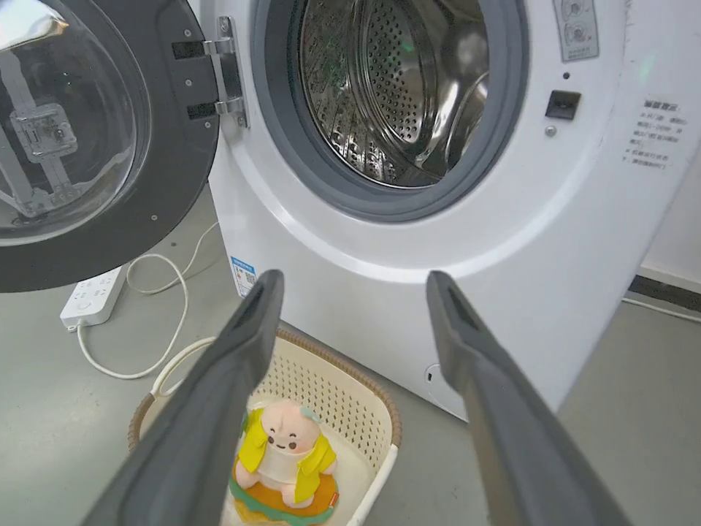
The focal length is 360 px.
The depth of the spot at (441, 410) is 59 centimeters.
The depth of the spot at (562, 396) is 42 centimeters.
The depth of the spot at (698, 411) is 58 centimeters.
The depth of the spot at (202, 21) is 46 centimeters.
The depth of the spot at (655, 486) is 49 centimeters.
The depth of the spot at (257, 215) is 59 centimeters.
